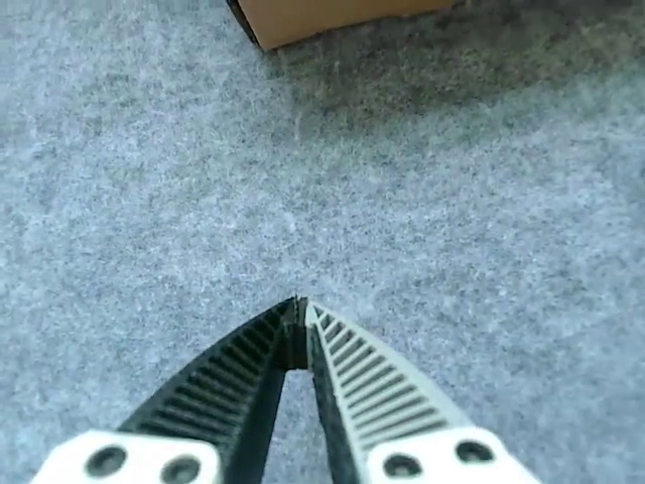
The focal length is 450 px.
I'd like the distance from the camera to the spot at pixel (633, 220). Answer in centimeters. 13.2 centimeters
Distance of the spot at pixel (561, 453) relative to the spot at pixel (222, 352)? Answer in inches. 3.8 inches
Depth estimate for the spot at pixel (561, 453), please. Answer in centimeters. 12.6 centimeters
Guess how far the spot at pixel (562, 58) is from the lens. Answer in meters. 0.142 meters
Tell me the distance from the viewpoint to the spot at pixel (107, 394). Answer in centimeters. 14.7 centimeters
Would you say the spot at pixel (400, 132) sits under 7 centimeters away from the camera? no
